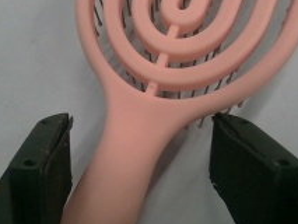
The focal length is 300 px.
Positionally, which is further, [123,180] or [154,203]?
[154,203]

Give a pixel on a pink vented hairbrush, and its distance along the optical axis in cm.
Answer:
(184, 23), 10.1 cm

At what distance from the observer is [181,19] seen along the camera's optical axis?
101mm

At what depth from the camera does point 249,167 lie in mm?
79

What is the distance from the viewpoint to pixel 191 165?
0.12 m

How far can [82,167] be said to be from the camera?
11.9 cm

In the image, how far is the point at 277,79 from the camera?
130 mm

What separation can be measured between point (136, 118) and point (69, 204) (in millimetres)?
34

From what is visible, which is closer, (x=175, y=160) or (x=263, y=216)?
(x=263, y=216)

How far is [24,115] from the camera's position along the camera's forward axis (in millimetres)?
123

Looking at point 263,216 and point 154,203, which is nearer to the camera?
point 263,216

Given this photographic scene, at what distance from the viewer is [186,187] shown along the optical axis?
118 mm

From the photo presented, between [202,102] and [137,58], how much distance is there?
2.5cm

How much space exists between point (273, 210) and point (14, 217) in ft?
0.19

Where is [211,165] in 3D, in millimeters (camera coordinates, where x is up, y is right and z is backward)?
(-19, 22, -111)

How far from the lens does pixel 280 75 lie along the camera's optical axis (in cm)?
13.1

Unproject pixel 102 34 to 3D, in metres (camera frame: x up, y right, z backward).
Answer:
(0.034, -0.020, -0.131)

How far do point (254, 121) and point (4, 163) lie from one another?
101 mm
